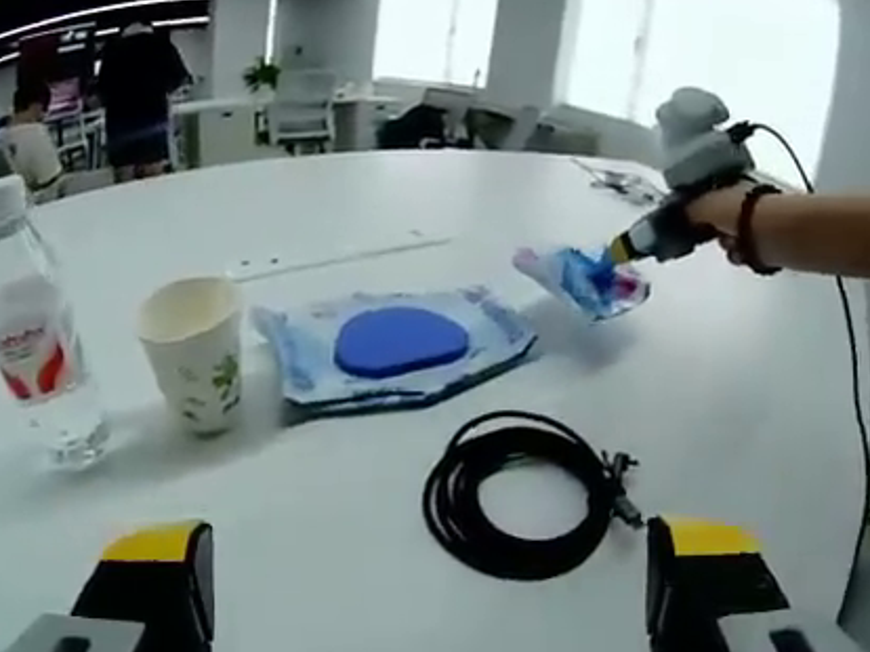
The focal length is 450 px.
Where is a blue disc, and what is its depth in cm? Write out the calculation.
Position in the image: (383, 343)
Edges: (337, 342), (467, 342)
Apparent span = 467 - 337 = 130 px
Real span ≈ 10.2 cm
Distance from the camera = focal length × real span / apparent span = 450 × 10.2 / 130 = 35.3 cm
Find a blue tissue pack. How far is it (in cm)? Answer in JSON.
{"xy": [303, 333], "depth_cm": 33.4}
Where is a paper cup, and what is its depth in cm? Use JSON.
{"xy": [192, 314], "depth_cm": 26.1}
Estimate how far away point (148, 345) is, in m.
0.205
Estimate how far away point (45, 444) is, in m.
0.191
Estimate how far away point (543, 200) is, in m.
0.813
